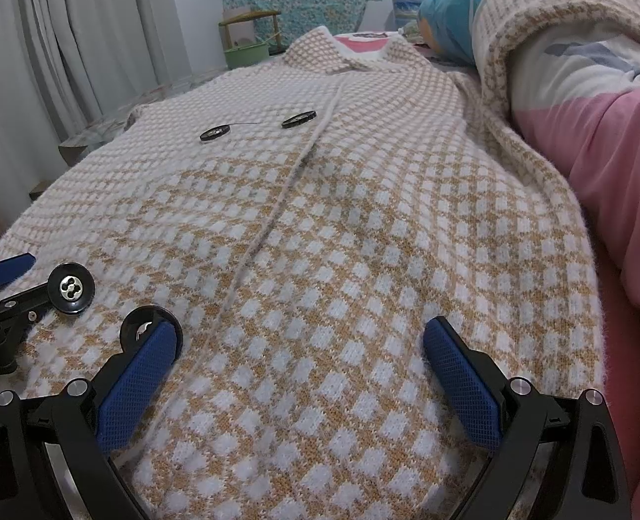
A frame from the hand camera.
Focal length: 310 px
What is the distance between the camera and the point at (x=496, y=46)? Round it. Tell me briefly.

In camera coordinates, the point at (x=496, y=46) has a depth of 18 cm.

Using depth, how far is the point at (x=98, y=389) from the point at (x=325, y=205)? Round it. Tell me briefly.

The estimated distance from the point at (x=325, y=205) to the point at (x=98, y=389) is 14 cm.

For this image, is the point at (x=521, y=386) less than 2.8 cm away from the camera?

No.

